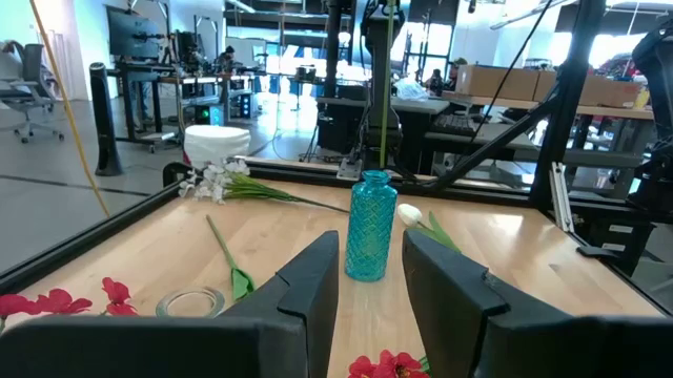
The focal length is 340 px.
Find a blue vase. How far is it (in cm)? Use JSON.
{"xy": [374, 195], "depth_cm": 39.2}
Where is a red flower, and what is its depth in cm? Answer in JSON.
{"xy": [57, 303], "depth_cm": 24.0}
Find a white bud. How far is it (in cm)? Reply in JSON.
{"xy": [410, 214], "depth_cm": 58.8}
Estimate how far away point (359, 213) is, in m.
0.402
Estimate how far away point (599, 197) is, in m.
0.815
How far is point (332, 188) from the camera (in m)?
0.743
